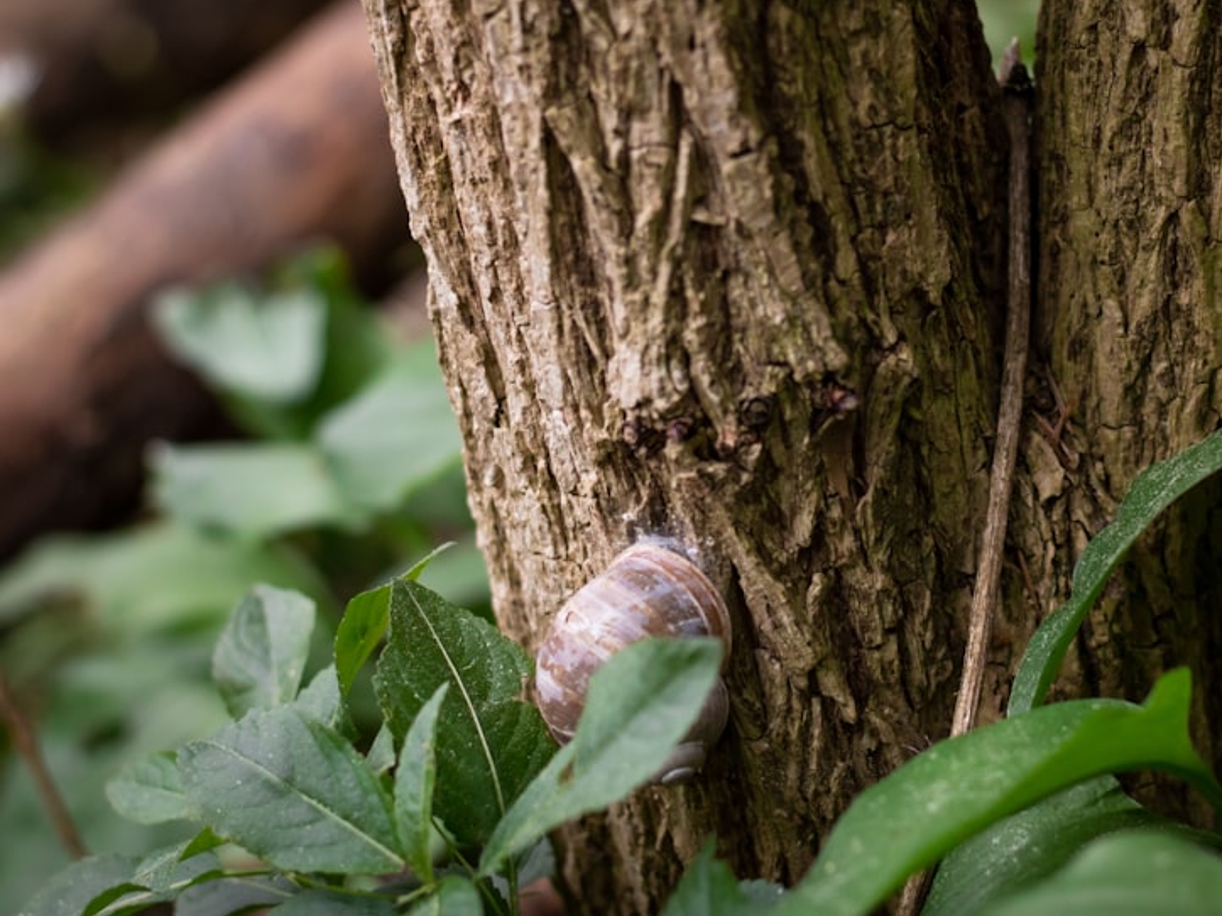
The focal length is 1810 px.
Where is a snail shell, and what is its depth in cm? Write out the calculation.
Pixel: (627, 621)
Endpoints: (567, 742), (678, 543)
Span in pixels = sqrt((678 - 567)^2 + (742 - 543)^2) = 228 px
Real span: about 3.8 cm
Distance from the camera = focal length * real span / span in pixels = 1810 * 3.8 / 228 = 30.2 cm
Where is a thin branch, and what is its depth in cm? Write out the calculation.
Pixel: (1008, 401)
Endpoints: (967, 730), (1018, 41)
Span in pixels = sqrt((1018 - 967)^2 + (730 - 41)^2) = 691 px
Real span: about 12.5 cm
Distance from the camera = focal length * real span / span in pixels = 1810 * 12.5 / 691 = 32.7 cm
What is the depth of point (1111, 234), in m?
0.320
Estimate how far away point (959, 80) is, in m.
0.319
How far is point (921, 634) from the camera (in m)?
0.321
